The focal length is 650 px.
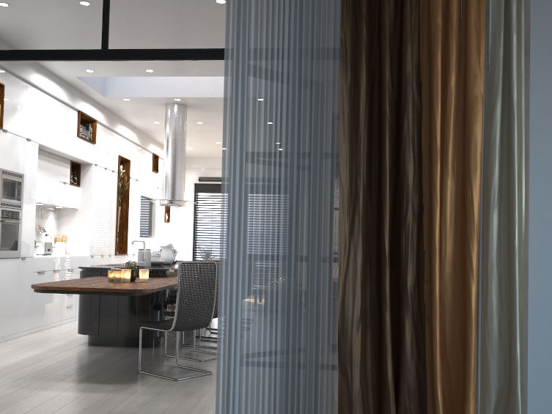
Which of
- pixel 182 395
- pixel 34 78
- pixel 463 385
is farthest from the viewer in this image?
pixel 34 78

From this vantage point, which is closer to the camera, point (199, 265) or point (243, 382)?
point (243, 382)

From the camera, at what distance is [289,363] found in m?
2.90

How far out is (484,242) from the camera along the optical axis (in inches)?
113

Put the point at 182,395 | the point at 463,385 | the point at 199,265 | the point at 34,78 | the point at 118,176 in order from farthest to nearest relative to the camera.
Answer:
1. the point at 118,176
2. the point at 34,78
3. the point at 199,265
4. the point at 182,395
5. the point at 463,385

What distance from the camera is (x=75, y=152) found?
933cm

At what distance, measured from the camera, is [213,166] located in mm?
15943

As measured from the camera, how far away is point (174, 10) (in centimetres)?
333

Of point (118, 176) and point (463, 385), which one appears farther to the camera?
point (118, 176)

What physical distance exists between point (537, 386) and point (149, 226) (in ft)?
37.9

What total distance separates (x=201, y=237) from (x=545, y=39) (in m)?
13.8

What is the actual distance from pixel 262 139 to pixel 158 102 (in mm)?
7382

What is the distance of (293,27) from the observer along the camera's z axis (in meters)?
3.02

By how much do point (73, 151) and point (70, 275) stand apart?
5.85ft

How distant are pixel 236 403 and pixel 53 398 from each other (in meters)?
2.38

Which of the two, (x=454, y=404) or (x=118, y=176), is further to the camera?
(x=118, y=176)

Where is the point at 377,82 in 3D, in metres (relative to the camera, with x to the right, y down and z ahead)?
(0.45, -0.55, 2.91)

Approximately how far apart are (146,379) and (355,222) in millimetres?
3358

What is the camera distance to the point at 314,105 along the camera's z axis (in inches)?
117

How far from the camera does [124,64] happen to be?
794 centimetres

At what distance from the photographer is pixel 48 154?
890 cm

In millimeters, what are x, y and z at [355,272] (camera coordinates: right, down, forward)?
(339, 281, 2774)

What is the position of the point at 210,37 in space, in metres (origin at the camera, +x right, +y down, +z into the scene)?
(-0.33, -0.86, 3.31)
